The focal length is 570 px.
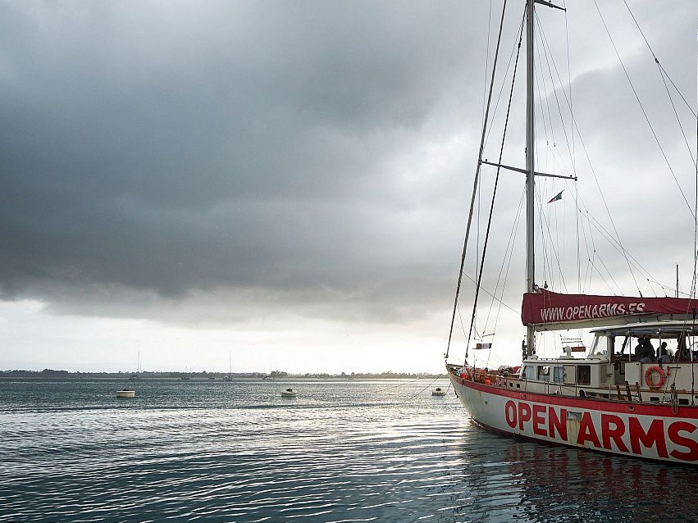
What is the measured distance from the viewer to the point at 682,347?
751 inches

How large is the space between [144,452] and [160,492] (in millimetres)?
10940

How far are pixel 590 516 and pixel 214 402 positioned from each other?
234ft

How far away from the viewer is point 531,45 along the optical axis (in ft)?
91.2

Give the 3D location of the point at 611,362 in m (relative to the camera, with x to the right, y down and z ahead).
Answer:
(9.96, 3.88, 20.16)

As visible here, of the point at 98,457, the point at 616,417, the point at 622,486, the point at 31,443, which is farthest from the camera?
the point at 31,443

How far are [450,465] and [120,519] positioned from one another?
33.7 feet

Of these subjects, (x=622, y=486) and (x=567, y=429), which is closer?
(x=622, y=486)

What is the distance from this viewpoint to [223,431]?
37784 mm

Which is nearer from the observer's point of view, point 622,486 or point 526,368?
point 622,486

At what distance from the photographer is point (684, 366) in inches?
707

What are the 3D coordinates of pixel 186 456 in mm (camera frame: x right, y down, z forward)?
(-6469, 8173, 26118)

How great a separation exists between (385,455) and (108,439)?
18161 millimetres

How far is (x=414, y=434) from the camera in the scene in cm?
3230

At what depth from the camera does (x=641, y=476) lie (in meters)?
15.2

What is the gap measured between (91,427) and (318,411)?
20741mm

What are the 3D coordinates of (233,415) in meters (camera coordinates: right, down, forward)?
(-9.49, 13.48, 53.59)

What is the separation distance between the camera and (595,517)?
11685 millimetres

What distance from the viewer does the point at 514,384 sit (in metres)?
24.1

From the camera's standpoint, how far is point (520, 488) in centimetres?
1511

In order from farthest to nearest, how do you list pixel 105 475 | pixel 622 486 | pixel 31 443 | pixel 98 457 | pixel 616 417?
pixel 31 443 > pixel 98 457 > pixel 105 475 > pixel 616 417 > pixel 622 486

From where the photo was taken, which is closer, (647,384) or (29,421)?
(647,384)

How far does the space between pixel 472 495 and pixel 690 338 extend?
33.3 feet
